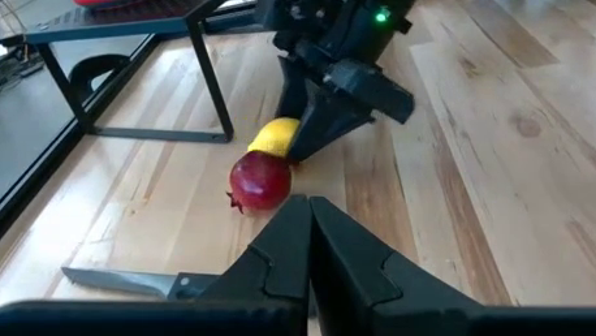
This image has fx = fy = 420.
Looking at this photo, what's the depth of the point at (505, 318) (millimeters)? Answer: 36 mm
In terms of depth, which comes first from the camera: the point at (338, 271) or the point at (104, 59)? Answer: the point at (338, 271)
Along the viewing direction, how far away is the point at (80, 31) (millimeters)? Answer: 394 mm
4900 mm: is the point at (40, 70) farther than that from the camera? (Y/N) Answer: N
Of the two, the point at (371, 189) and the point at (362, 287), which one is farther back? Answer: the point at (371, 189)
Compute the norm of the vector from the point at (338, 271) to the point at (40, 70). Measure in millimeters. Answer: 4251 mm
